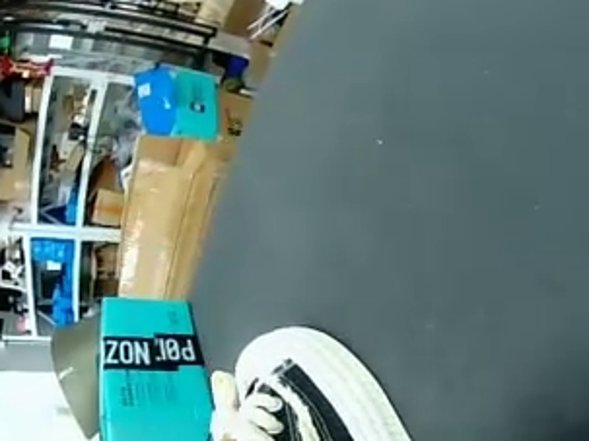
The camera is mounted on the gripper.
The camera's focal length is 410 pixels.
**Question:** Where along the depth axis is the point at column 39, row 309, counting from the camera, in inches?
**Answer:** 117.5 in

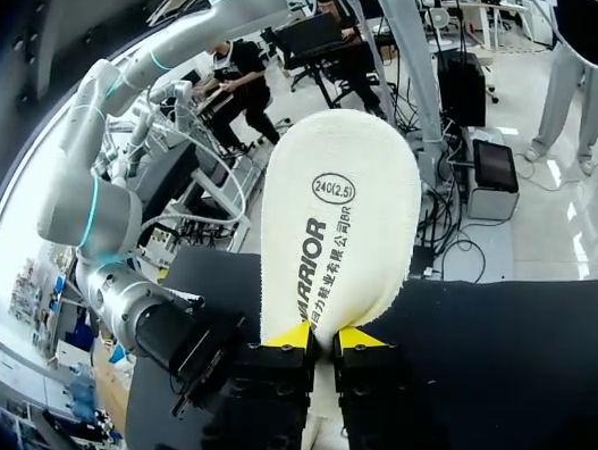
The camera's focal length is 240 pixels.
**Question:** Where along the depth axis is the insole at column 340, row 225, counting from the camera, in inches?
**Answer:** 3.6 in

